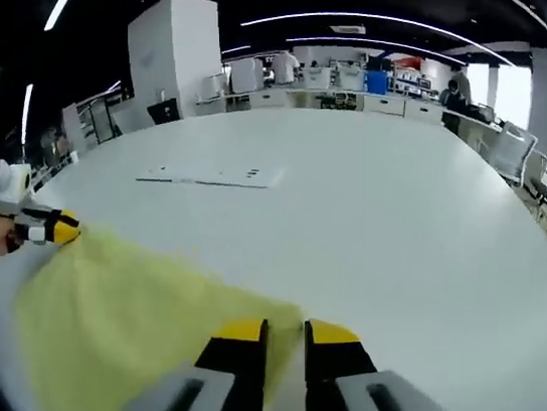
The camera is separated from the strip at pixel (206, 175) by 317 mm.
Looking through the camera, the spot at (371, 81) is about 1651 mm away.
Along the camera's viewing axis, the spot at (297, 154) is 353 mm out.
The distance from the camera to the spot at (223, 90) exceeds that to the spot at (149, 224) by 1904 mm.
The spot at (282, 157) and the spot at (331, 334) differ in depth, and the closer of them is the spot at (331, 334).
